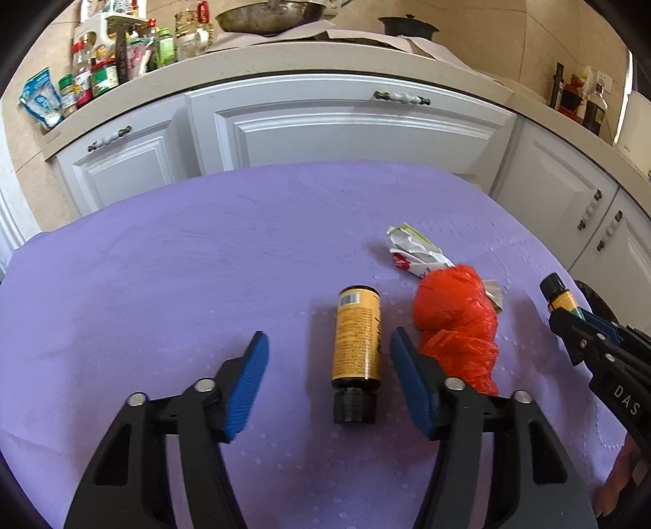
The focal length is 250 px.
> what depth is the yellow bottle seen at (x=357, y=333) at
No need to be exact.
117 mm.
> How far from the camera would you say the surface at (x=225, y=110) is? No need to be exact.
333 mm.
> Estimate the camera's range to the red plastic bag seen at (x=455, y=321). No need to be exact.
102 mm.
> Depth reading at the surface at (x=530, y=189)? No need to be exact.
497 mm.
> Which is farther away in this picture, the surface at (x=486, y=126) or the surface at (x=400, y=254)?
The surface at (x=486, y=126).
> Is the surface at (x=300, y=352) nearer the camera than the surface at (x=167, y=95), or is it the reverse?
The surface at (x=300, y=352).
> depth of the surface at (x=481, y=315)
No need to be exact.
100 mm.
> Distance between the red plastic bag seen at (x=455, y=321) and the yellow bottle seen at (x=357, y=333) please
No need to be exact.
47 mm.
